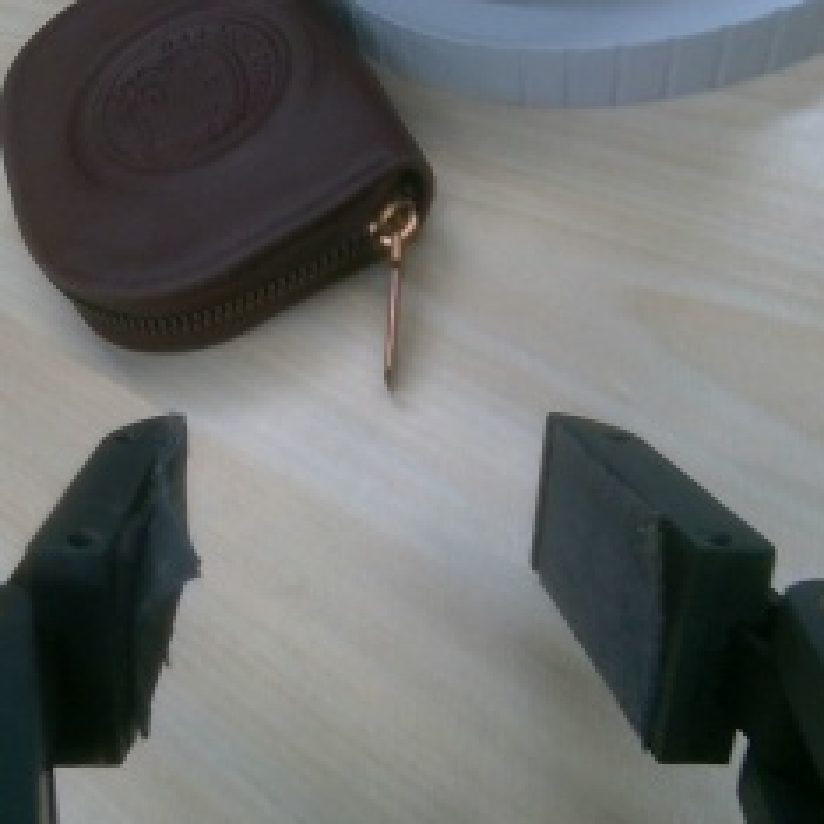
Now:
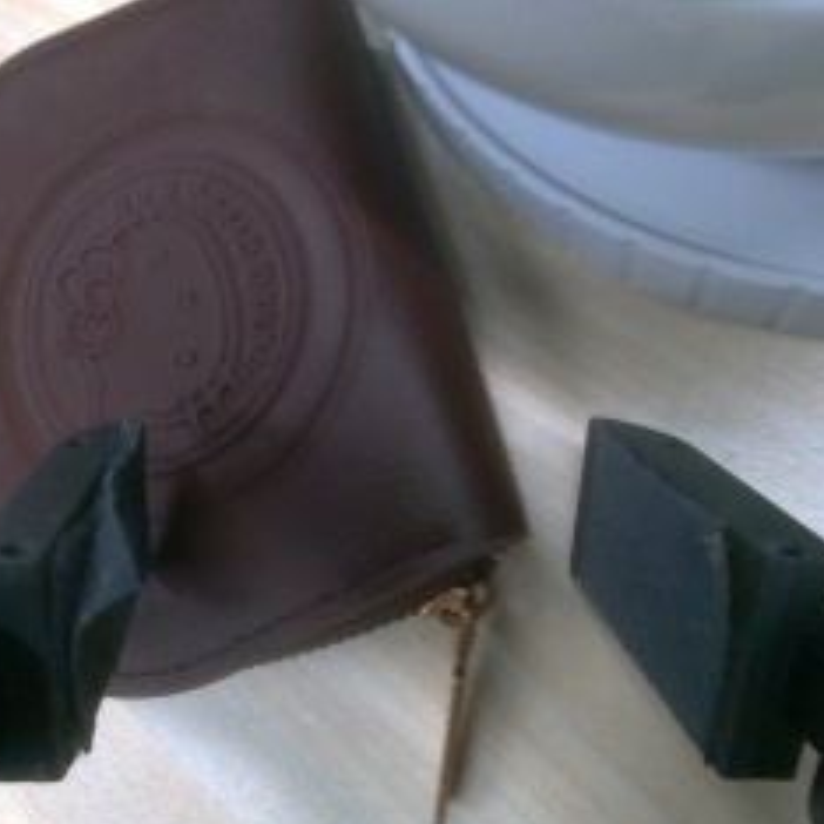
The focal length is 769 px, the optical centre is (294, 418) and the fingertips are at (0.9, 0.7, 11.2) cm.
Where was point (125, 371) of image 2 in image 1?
[167, 122]
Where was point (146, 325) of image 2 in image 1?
[182, 97]
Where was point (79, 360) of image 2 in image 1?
[134, 123]
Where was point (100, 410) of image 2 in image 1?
[150, 146]
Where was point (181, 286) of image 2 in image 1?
[207, 76]
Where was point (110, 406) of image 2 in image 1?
[158, 142]
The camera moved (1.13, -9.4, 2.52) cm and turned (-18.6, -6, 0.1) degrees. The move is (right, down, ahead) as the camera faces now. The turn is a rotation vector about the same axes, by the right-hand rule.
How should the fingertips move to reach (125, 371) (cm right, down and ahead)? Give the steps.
Match in image 1: (167, 122)
Lens distortion: small
With the camera's turn undone = (167, 122) rotated by (18.6, 6, -0.1) degrees = (231, -212)
Disparity in y = -212 - 371 = -583 px
Pixels from centre = -212 - 418 = -630 px
Depth = (focal length * move down - pixels from centre * move ahead) / disparity = (769 * (-9.4) - (-630) * 2.52) / (-583) = (-7228.6 - (-1587.6)) / (-583) = -5641 / (-583) = 9.7 cm
Right of the camera = (x - centre x) * depth / focal length = (125 - 294) * 9.7 / 769 = -2.1 cm
Down from the camera = (y - centre y) * depth / focal length = (371 - 418) * 9.7 / 769 = -0.6 cm
Offset = (right, down, depth) - fingertips = (-2.1, -0.6, 9.7) - (0.9, 0.7, 11.2) = (-3.0, -1.3, -1.5) cm
Is that point where the fingertips would close? maybe
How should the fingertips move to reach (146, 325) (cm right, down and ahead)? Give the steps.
Match in image 1: (182, 97)
Lens distortion: small
With the camera's turn undone = (182, 97) rotated by (18.6, 6, -0.1) degrees = (247, -250)
Disparity in y = -250 - 325 = -575 px
Pixels from centre = -250 - 418 = -668 px
Depth = (focal length * move down - pixels from centre * move ahead) / disparity = (769 * (-9.4) - (-668) * 2.52) / (-575) = (-7228.6 - (-1683.36)) / (-575) = -5545.24 / (-575) = 9.6 cm
Right of the camera = (x - centre x) * depth / focal length = (146 - 294) * 9.6 / 769 = -1.8 cm
Down from the camera = (y - centre y) * depth / focal length = (325 - 418) * 9.6 / 769 = -1.2 cm
Offset = (right, down, depth) - fingertips = (-1.8, -1.2, 9.6) - (0.9, 0.7, 11.2) = (-2.7, -1.9, -1.6) cm
Is that point where the fingertips would close? no
